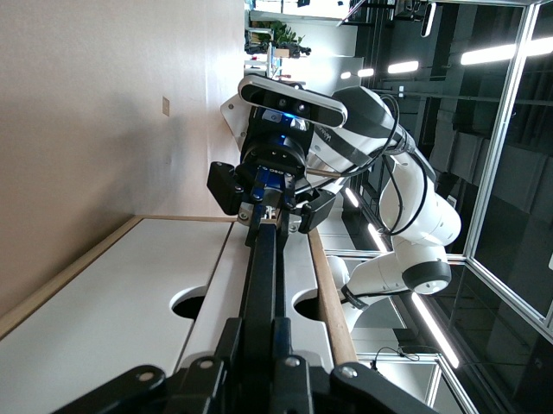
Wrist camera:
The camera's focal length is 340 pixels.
The estimated distance from the handle at (x=261, y=268) to the spot at pixel (x=202, y=347) is 0.05 m.
Looking through the camera, the spot at pixel (x=2, y=191) is about 0.19 m away.
The range from the camera to the spot at pixel (x=135, y=116) is 0.38 m.
The depth of the spot at pixel (x=160, y=338) is 0.19 m.
